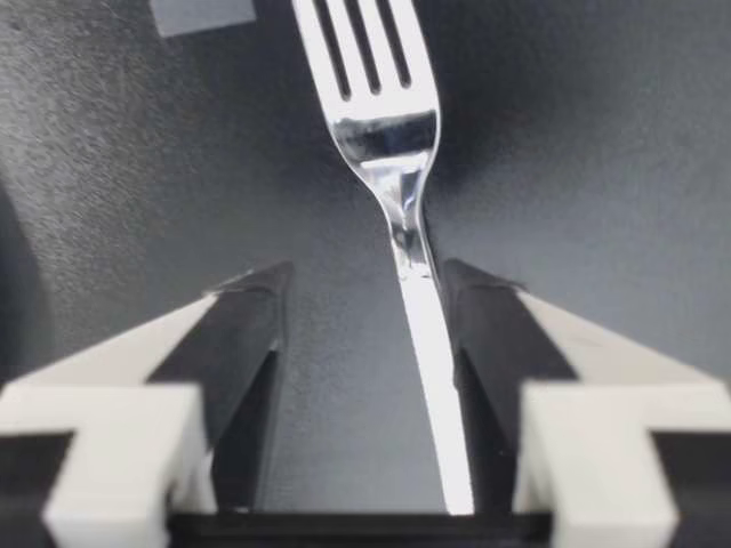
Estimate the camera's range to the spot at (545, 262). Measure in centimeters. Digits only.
19.1
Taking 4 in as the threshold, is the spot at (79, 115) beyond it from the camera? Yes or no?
Yes.
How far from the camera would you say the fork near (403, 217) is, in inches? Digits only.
7.1
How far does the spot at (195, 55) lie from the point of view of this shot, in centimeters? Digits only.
17.0
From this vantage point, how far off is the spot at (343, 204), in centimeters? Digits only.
18.6
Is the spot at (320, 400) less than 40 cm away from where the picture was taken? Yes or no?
Yes.
